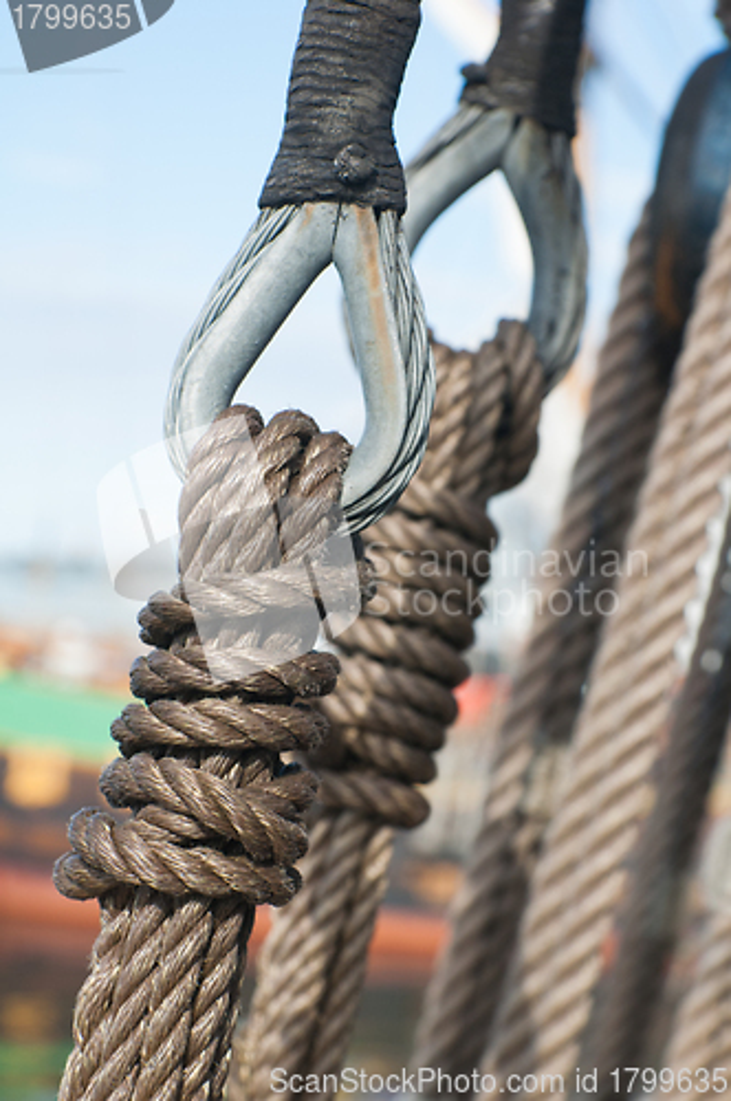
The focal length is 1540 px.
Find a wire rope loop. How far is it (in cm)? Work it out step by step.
Location: (368, 318)
Opposite edges: (258, 221), (395, 498)
Size in the image = sqrt((395 - 258)^2 + (498 - 221)^2) = 309 px
True size ≈ 11.0 cm
Distance from the camera = focal length * true size / size in the image = 1540 * 11.0 / 309 = 54.8 cm
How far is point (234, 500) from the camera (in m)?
0.543
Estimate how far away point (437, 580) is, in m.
0.736
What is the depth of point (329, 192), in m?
0.549
